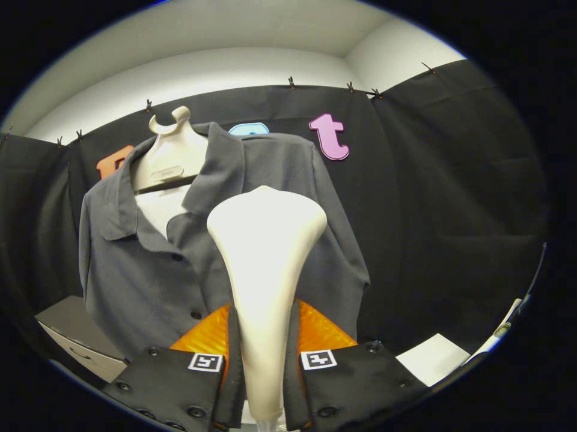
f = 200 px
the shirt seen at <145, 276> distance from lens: 20.6 cm.
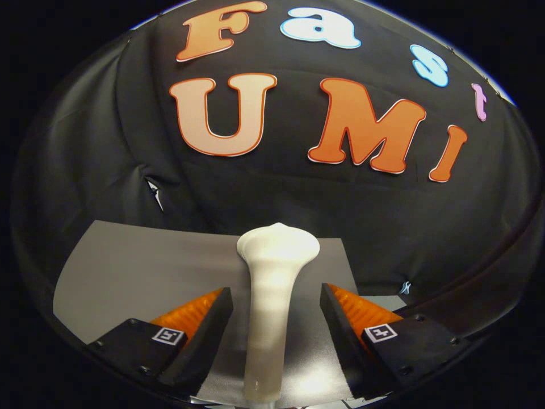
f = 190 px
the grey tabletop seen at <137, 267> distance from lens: 21.5 cm.
